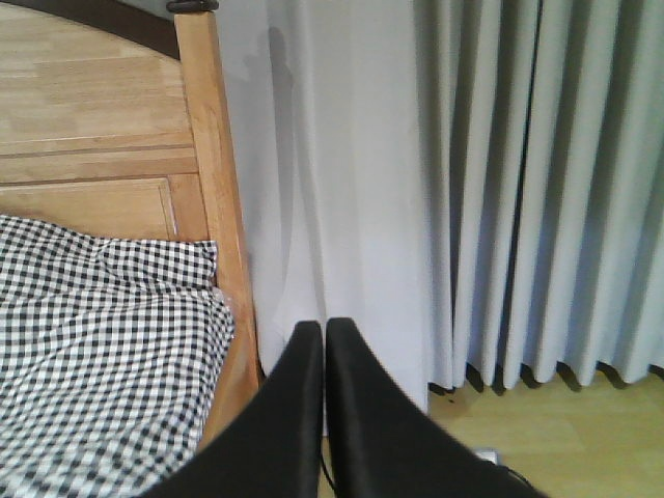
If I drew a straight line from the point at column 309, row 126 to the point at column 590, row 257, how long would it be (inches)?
The distance is about 31.0 inches.
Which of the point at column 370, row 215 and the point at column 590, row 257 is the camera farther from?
The farther one is the point at column 590, row 257.
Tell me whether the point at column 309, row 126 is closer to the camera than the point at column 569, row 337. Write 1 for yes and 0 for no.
1
